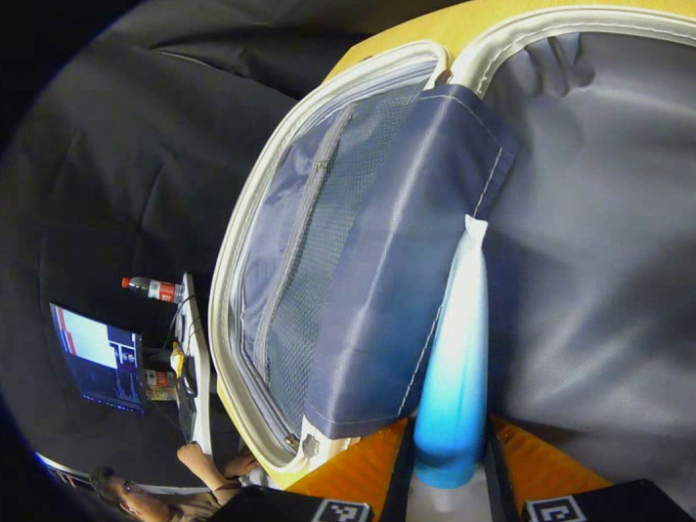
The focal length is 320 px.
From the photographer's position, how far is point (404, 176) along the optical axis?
0.321 ft

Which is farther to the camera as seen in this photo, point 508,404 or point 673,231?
point 508,404

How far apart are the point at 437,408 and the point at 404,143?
0.109 m

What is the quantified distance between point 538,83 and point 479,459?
203 millimetres

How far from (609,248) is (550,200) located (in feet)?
0.119

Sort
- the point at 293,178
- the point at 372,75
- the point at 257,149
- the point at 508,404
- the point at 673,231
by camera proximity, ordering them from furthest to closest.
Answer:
the point at 257,149
the point at 293,178
the point at 372,75
the point at 508,404
the point at 673,231

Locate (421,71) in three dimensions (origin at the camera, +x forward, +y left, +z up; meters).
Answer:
(0.163, -0.034, 0.140)

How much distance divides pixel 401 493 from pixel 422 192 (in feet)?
0.360

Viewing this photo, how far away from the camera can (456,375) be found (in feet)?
0.306

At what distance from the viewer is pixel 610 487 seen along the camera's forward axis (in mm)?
36

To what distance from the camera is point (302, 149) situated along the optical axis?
0.271 m

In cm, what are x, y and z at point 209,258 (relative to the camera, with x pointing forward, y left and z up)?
(95.8, 46.6, 1.9)

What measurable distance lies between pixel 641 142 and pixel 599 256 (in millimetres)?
69

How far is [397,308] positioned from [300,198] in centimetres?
18.3

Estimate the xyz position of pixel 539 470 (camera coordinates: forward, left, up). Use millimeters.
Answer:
(62, -53, -75)

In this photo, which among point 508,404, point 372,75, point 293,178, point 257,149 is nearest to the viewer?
point 508,404

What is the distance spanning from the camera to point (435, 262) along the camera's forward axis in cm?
10.4

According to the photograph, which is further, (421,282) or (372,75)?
(372,75)

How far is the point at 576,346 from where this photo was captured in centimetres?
9.2

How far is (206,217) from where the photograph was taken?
85.0 cm

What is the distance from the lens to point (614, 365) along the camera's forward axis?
76mm

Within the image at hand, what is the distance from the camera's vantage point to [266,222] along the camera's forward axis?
0.275 metres

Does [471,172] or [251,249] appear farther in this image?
[251,249]
